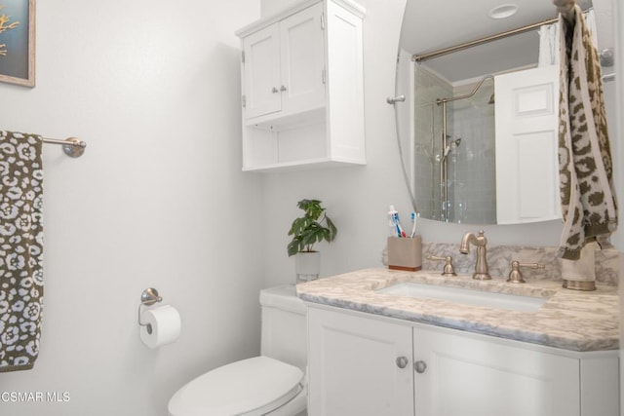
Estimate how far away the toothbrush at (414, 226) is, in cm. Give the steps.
Opposite edges: (414, 211), (413, 237)
True size across the view ~ 9.5 cm
Size in pixels = sqrt((414 - 413)**2 + (237 - 211)**2) = 26 px
Focal length ~ 370 px
Depth = focal length * true size / size in pixels = 370 * 9.5 / 26 = 135.2 cm
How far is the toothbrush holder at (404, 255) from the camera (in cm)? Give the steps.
Opposite edges: (387, 253), (422, 253)
True size across the view ~ 13.0 cm
Size in pixels = 422 - 387 = 35 px
Depth = focal length * true size / size in pixels = 370 * 13.0 / 35 = 137.4 cm
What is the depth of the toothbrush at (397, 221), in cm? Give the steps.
Opposite edges: (390, 205), (402, 237)
True size across the view ~ 13.0 cm
Size in pixels = sqrt((402 - 390)**2 + (237 - 205)**2) = 34 px
Depth = focal length * true size / size in pixels = 370 * 13.0 / 34 = 141.5 cm
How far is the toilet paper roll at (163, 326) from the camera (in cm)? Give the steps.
Opposite edges: (159, 304), (159, 347)
True size across the view ~ 17.0 cm
Size in pixels = 347 - 304 = 43 px
Depth = focal length * true size / size in pixels = 370 * 17.0 / 43 = 146.3 cm
